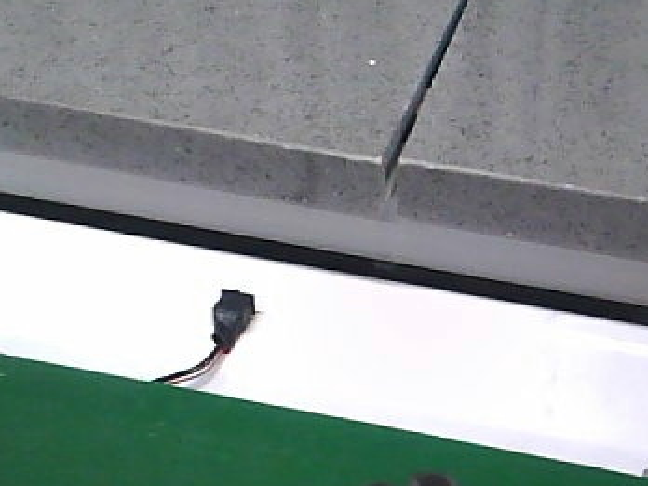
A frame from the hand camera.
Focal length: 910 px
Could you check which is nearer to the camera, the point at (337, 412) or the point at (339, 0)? point at (337, 412)
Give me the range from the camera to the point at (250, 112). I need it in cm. 55
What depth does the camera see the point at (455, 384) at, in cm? 51
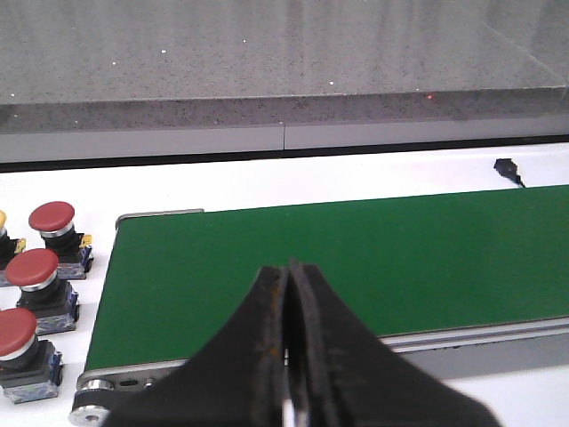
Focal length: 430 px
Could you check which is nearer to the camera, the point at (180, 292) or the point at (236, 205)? point at (180, 292)
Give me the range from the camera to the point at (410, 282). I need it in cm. 35
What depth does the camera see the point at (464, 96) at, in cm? 57
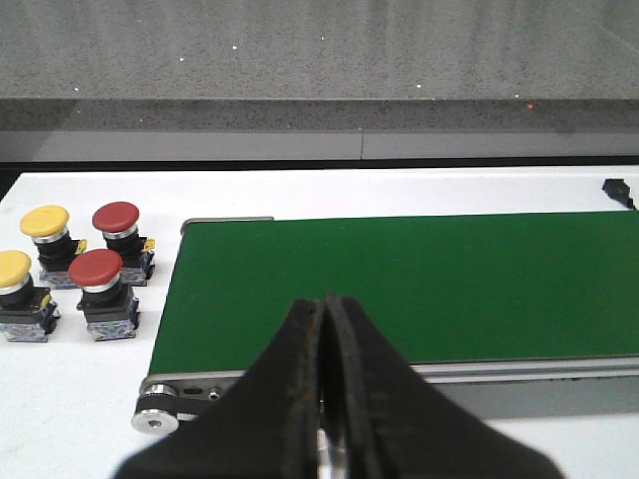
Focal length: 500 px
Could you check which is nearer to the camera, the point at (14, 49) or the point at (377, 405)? point at (377, 405)
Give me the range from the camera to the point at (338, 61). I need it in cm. 63
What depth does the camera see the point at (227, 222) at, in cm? 43
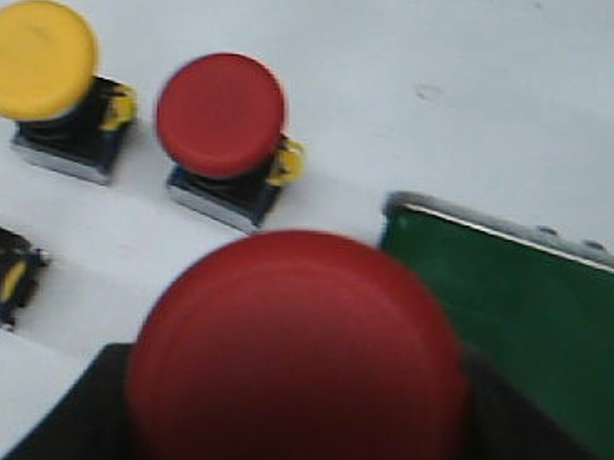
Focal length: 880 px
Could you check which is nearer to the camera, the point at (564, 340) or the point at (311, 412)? point at (311, 412)
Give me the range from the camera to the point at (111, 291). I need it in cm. 32
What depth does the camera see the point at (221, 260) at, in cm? 11
